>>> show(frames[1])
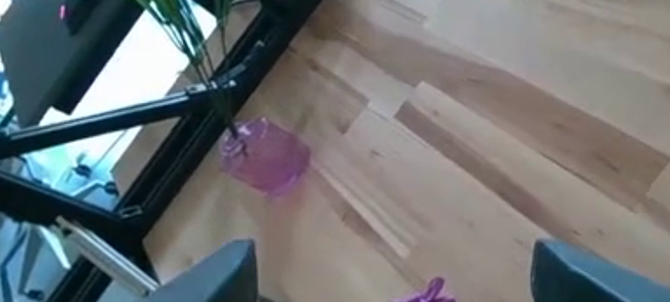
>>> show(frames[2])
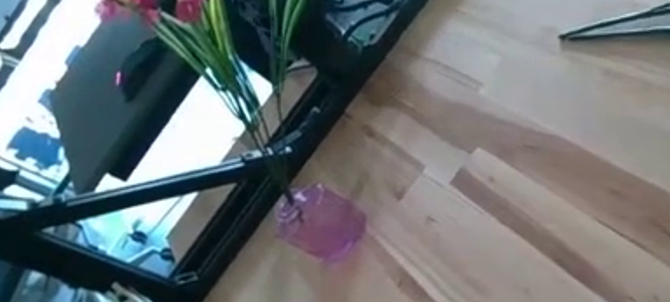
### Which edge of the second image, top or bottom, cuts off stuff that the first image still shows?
bottom

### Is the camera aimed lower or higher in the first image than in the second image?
lower

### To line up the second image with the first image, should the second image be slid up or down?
up

